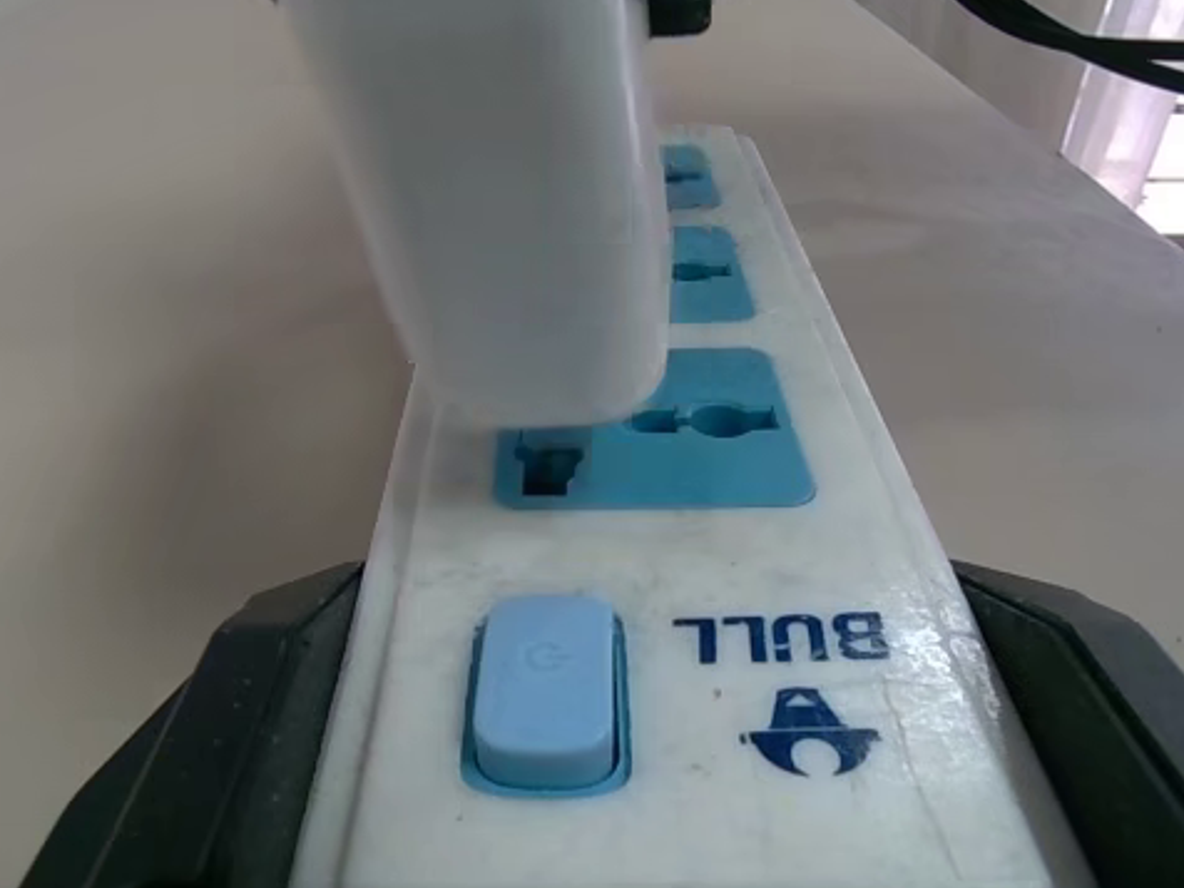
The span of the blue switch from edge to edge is 1 centimeter.
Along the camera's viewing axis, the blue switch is 8 centimeters out.
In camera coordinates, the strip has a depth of 7 centimeters.
